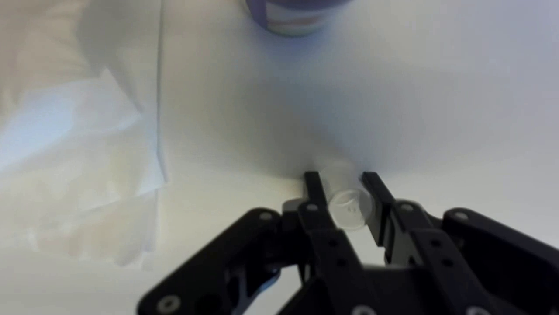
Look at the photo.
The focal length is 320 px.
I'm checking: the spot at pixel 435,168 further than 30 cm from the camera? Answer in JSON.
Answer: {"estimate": false}
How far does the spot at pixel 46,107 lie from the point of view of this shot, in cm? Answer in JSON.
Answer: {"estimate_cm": 15.2}
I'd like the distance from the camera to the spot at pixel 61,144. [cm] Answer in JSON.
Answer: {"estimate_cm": 15.8}
